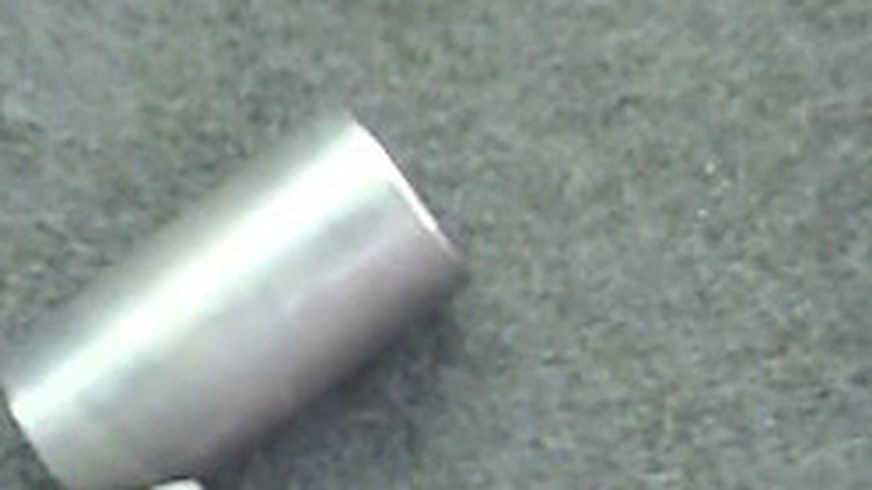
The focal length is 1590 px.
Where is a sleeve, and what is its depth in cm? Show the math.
Pixel: (236, 306)
Edges: (41, 461), (412, 186)
Size in the image = √((412 − 41)² + (461 − 186)²) = 462 px
Actual size ≈ 4.1 cm
Distance from the camera = focal length × actual size ÷ size in the image = 1590 × 4.1 ÷ 462 = 14.1 cm
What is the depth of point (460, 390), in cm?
15.4
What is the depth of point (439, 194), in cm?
15.3
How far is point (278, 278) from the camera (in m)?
0.14
